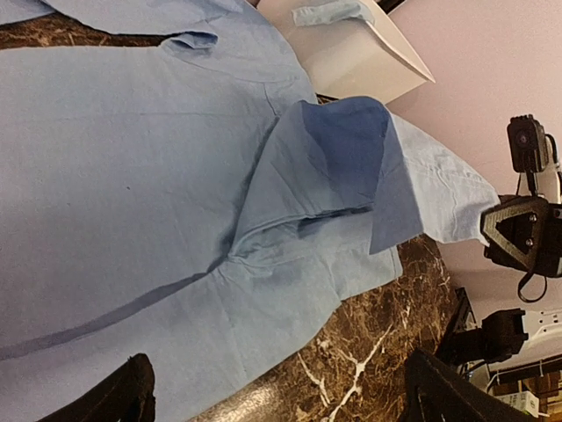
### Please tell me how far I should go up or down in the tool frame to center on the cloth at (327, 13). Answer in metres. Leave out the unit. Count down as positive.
-0.187

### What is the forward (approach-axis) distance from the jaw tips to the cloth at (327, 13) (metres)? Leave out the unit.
0.338

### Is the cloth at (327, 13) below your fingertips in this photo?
no

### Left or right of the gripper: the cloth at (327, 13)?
right

